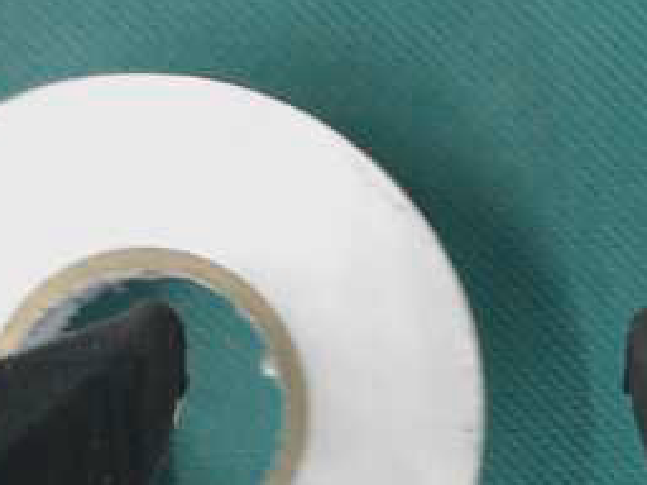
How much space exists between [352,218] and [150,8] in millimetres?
44

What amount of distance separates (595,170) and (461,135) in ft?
0.056

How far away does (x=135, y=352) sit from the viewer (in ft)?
0.455

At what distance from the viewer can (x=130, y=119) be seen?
182 mm

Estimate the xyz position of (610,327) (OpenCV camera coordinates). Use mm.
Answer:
(35, 10, 199)

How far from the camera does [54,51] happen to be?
20.6cm

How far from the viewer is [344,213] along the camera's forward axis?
17.9 cm

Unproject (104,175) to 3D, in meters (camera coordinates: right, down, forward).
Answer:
(-0.024, -0.007, 0.182)

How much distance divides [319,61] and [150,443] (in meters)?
0.070

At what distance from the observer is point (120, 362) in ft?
0.437

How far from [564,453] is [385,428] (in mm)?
32

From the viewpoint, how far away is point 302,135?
0.179 meters

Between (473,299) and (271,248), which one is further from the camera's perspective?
(473,299)

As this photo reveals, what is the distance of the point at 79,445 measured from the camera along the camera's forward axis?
12.3 cm

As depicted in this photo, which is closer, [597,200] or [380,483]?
[380,483]

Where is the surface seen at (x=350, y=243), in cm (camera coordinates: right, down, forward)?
(0.3, 0.0, 17.8)

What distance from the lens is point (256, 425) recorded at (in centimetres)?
20.0

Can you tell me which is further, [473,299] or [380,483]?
[473,299]

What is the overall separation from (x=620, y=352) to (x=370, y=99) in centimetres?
4.4

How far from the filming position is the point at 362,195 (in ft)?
0.585
